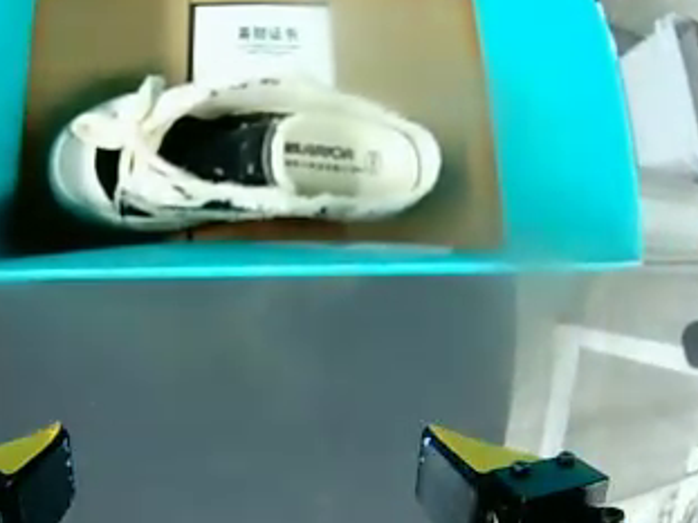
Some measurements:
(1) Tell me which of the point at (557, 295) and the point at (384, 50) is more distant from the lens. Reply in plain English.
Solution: That would be the point at (557, 295).
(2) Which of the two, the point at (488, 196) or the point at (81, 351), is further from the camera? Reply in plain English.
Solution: The farther one is the point at (488, 196).
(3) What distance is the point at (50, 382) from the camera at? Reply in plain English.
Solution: That's 30.7 cm.
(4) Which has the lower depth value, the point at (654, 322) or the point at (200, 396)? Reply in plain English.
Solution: The point at (200, 396) sits closer.
